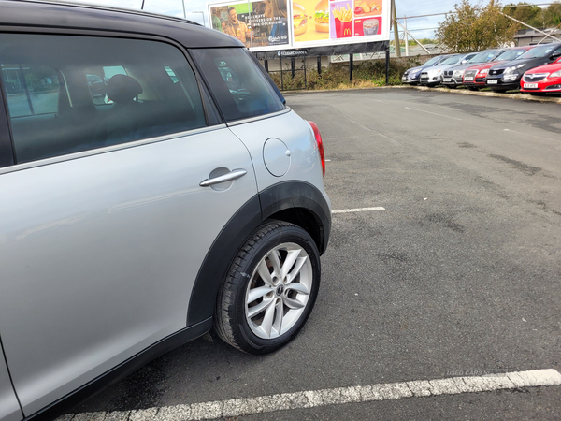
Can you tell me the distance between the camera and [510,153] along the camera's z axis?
288 inches

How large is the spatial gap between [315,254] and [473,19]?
35.1 metres

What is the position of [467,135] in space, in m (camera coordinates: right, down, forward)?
(4.12, -1.65, 9.28)

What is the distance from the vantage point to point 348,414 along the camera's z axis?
6.83 feet

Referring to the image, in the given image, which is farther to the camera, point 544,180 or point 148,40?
point 544,180

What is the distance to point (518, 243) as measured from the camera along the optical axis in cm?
391

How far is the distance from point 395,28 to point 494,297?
123 ft

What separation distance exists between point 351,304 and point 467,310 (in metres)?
0.79

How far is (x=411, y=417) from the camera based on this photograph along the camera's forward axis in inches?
80.6

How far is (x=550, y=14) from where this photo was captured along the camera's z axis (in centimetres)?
6900

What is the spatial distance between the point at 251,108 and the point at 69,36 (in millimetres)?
994

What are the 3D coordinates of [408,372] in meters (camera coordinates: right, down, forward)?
(0.71, 0.90, 2.35)

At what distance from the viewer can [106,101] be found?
182 cm

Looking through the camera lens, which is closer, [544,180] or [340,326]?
[340,326]

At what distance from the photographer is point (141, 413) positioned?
213 centimetres

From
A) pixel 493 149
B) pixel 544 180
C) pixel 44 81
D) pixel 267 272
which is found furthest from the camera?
pixel 493 149

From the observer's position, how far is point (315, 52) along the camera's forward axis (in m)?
32.1

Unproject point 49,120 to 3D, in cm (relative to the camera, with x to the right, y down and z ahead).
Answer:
(-90, -35, 164)

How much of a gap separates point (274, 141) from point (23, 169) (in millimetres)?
1255

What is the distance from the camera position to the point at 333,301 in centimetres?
311

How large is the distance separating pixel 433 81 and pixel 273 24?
49.0 feet

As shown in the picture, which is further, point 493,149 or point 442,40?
point 442,40

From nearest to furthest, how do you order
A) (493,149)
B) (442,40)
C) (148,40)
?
(148,40) → (493,149) → (442,40)
